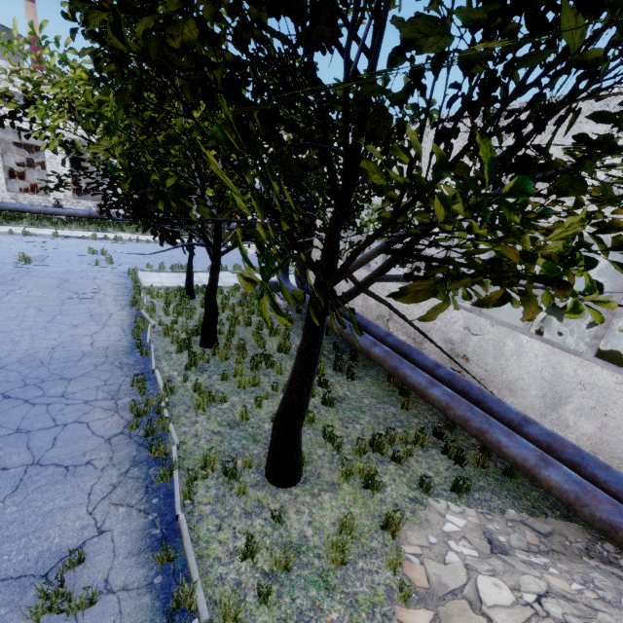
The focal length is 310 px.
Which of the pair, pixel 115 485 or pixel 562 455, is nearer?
pixel 115 485

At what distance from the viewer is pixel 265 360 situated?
9648 millimetres

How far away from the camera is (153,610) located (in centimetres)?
389

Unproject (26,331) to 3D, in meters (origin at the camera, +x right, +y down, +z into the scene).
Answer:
(-8.74, 0.61, 9.56)

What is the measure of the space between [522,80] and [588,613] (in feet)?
19.3

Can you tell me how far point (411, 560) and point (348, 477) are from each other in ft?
5.47

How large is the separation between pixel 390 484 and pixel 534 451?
277 cm

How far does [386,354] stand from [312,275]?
8203 mm

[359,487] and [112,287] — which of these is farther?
[112,287]

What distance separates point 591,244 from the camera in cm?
216

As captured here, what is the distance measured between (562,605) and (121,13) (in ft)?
24.4

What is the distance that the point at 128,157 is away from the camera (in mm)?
4125

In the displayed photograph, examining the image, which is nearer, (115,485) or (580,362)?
(115,485)

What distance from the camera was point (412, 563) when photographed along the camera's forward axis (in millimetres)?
4863

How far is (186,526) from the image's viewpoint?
477 cm

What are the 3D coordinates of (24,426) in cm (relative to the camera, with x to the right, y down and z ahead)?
(-572, 230, 622)

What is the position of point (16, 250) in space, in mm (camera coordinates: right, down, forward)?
(-16316, -3360, 17203)

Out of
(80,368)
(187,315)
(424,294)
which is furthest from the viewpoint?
(187,315)

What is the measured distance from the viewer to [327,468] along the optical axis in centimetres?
636

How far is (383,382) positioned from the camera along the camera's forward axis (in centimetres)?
988

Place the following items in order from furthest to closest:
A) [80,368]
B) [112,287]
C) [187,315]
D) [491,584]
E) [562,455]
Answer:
[112,287]
[187,315]
[80,368]
[562,455]
[491,584]

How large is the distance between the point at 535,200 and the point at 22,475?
11.7 m

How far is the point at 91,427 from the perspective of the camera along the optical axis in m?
6.44
